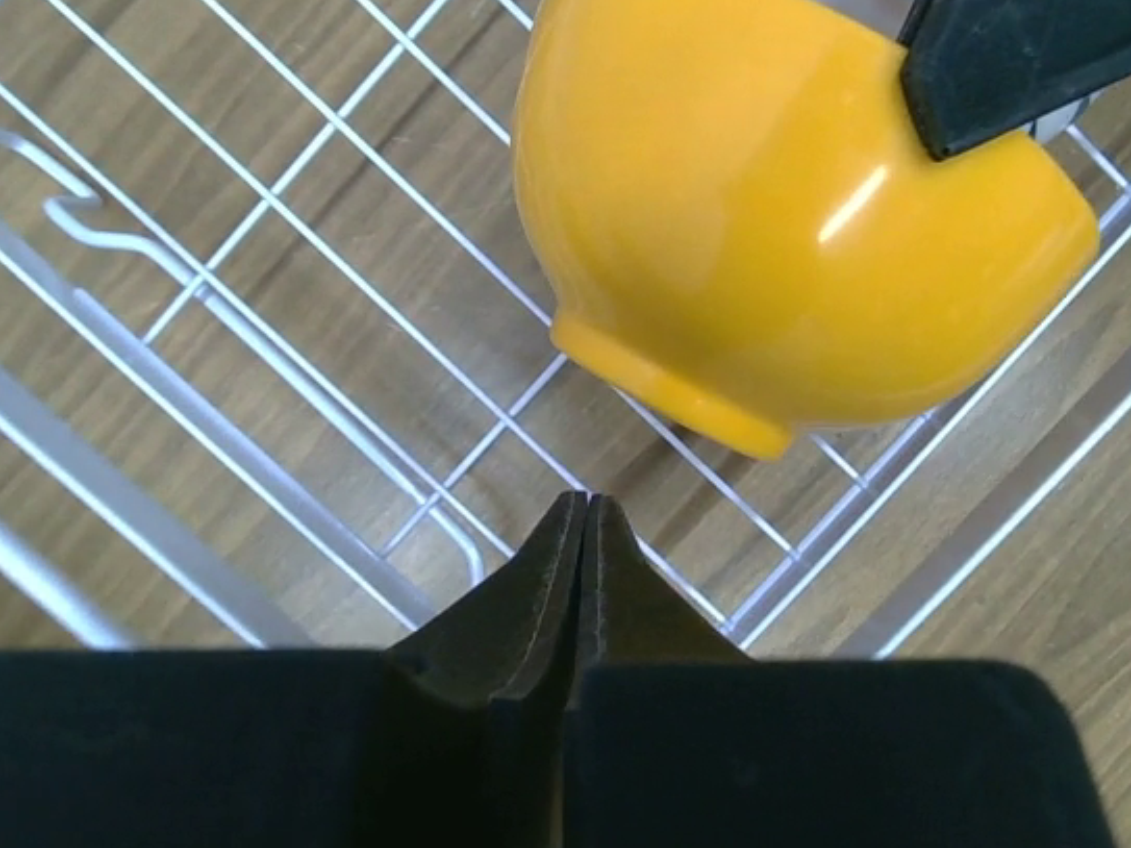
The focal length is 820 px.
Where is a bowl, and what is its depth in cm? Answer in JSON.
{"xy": [763, 257], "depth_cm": 11.3}
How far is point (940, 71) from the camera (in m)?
0.097
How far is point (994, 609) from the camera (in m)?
0.275
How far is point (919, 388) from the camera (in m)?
0.127
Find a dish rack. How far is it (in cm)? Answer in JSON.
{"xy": [313, 461], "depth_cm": 26.5}
